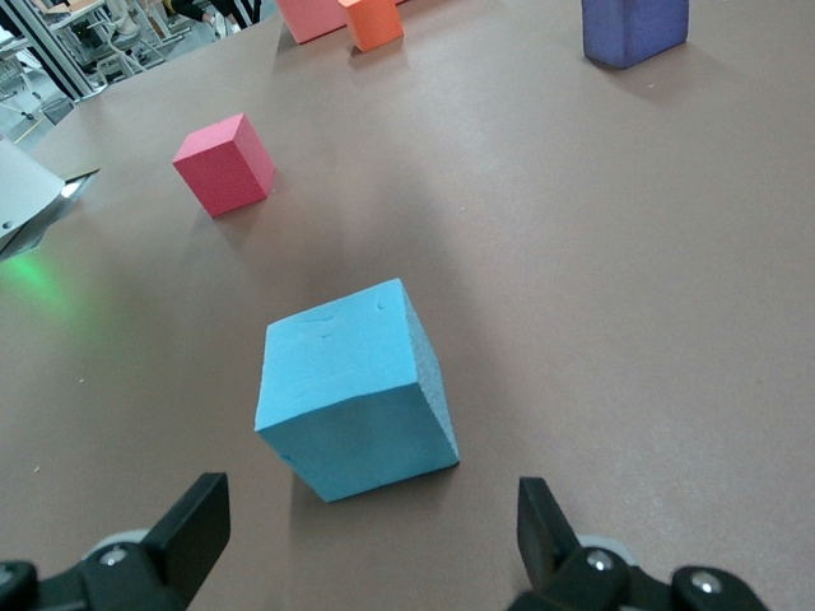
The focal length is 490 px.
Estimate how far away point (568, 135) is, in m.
0.358
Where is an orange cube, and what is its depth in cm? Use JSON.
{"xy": [375, 24], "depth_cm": 65.1}
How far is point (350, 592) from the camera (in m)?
0.185
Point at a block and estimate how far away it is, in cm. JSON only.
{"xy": [352, 404], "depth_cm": 17.5}
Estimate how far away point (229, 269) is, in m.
0.380
